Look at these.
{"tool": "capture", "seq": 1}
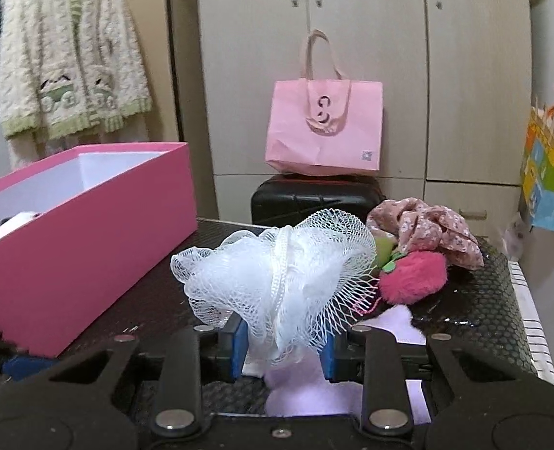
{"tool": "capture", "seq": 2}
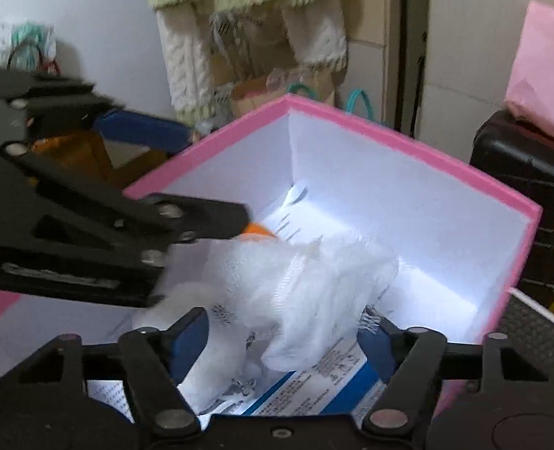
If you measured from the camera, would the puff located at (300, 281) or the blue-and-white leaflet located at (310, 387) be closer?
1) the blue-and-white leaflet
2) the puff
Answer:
2
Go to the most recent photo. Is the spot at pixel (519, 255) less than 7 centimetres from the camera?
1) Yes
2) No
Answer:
2
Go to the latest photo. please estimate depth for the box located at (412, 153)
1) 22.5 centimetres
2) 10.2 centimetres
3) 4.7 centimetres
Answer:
1
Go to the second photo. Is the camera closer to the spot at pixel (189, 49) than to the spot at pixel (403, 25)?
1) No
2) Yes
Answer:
1
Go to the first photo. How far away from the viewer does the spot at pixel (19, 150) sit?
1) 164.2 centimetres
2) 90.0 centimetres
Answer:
2
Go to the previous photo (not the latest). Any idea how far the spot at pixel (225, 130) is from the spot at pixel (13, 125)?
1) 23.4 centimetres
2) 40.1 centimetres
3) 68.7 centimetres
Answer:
3
